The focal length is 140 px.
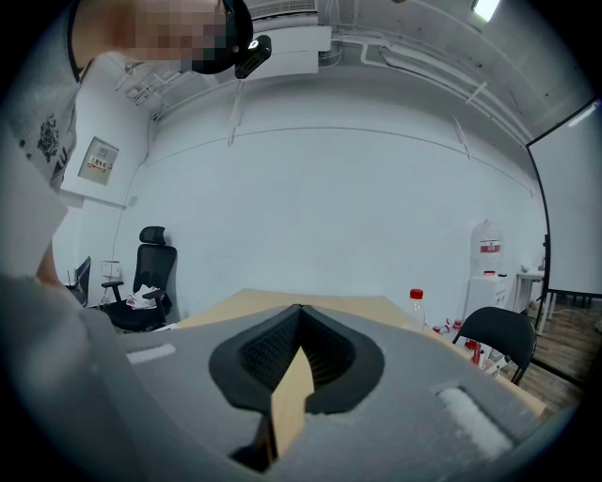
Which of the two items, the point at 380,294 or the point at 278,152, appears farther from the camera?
the point at 278,152

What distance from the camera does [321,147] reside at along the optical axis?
1.015 meters

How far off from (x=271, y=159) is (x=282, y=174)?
17.8cm

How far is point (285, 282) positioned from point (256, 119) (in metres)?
1.503

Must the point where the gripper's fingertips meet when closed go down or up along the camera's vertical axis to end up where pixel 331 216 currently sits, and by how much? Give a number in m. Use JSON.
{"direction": "up", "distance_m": 0.187}

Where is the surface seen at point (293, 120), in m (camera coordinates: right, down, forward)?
(-0.075, -1.027, 1.065)

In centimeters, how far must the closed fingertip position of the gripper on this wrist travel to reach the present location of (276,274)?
90.7

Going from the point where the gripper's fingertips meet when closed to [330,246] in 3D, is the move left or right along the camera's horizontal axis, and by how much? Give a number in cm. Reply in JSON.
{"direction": "right", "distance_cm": 19.7}

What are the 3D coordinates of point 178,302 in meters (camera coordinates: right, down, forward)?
(-1.201, 0.641, 1.047)

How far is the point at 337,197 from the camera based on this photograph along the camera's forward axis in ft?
3.186

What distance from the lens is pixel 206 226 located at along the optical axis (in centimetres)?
106.1

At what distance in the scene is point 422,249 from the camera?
0.871 metres

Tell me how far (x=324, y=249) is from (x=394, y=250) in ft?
1.634

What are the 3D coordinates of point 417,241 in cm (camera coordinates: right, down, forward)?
(84.2, 3.7, 88.2)

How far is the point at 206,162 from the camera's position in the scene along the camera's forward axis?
112.2 centimetres

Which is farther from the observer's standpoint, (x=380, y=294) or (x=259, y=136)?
(x=259, y=136)

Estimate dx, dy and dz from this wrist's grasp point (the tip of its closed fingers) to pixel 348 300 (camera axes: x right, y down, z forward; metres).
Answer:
(0.290, 0.343, 0.705)

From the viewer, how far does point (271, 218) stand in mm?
1006

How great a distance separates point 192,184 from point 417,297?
5.552 feet

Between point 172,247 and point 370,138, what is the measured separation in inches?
79.02

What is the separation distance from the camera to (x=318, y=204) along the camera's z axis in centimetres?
98.0

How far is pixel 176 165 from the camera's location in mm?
1176

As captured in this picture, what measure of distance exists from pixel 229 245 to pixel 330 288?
2.644ft

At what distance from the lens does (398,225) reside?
0.909m

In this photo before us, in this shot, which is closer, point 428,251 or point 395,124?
point 428,251
